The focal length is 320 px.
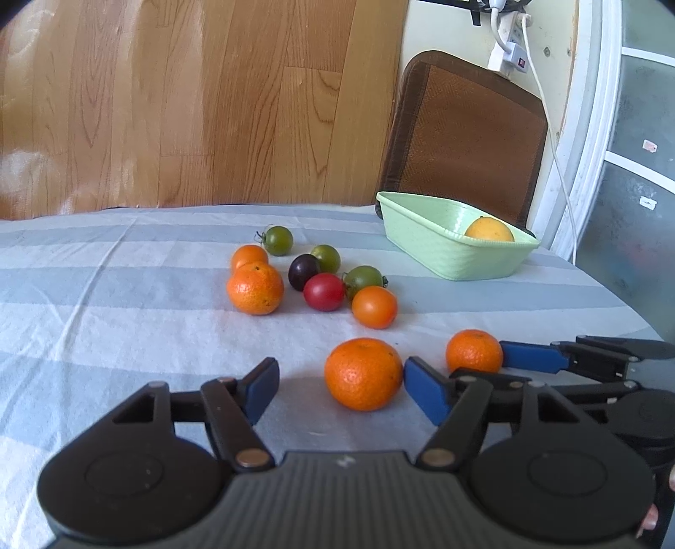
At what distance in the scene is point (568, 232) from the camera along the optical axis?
0.582 metres

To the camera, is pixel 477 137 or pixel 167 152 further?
pixel 477 137

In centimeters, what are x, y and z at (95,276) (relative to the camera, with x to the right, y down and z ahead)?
(-21.8, -1.2, 20.9)

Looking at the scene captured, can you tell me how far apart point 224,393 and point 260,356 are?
0.304 ft

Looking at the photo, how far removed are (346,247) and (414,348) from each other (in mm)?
167

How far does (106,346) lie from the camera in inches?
6.05

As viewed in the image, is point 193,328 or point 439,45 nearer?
point 193,328

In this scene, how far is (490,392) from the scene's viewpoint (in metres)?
0.090

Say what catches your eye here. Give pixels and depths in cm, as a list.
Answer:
- tangerine (363,374): 14.6 cm

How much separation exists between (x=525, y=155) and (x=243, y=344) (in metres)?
0.648

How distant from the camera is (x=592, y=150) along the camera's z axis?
47.8 cm

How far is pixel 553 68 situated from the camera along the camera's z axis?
1.476ft

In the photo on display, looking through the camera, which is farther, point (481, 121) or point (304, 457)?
point (481, 121)

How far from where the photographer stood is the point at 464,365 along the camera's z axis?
0.180 meters

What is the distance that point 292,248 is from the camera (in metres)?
0.317

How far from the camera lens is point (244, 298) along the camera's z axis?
7.74 inches

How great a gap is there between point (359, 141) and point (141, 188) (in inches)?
13.93

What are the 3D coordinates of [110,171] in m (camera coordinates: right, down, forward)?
(-0.365, -0.185, 0.361)
